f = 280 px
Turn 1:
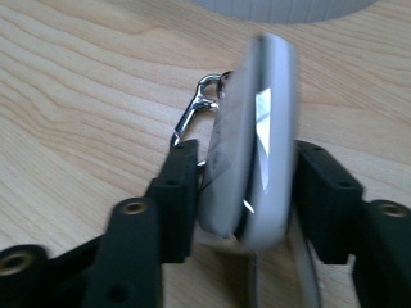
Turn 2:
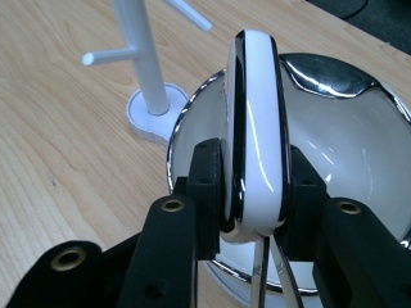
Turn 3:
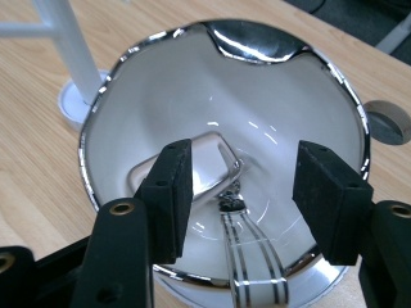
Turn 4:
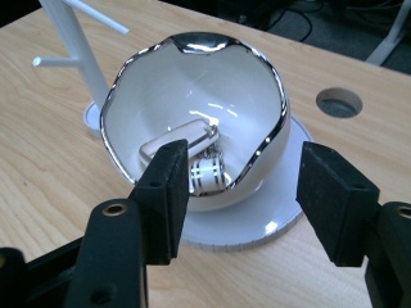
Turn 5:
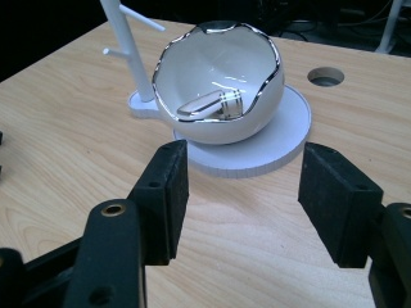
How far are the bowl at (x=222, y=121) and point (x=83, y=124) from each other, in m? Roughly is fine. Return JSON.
{"estimate_m": 0.25}
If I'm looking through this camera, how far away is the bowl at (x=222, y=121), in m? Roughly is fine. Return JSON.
{"estimate_m": 0.26}
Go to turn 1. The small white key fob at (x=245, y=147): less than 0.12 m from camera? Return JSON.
{"estimate": true}
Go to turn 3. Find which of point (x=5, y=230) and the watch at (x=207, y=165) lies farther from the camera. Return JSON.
{"estimate": "point (x=5, y=230)"}
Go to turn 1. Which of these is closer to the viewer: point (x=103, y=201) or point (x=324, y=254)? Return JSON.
{"estimate": "point (x=324, y=254)"}
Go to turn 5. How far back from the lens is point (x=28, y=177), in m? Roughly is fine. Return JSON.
{"estimate_m": 0.36}
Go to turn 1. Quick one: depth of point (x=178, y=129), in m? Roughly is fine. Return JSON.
{"estimate_m": 0.12}
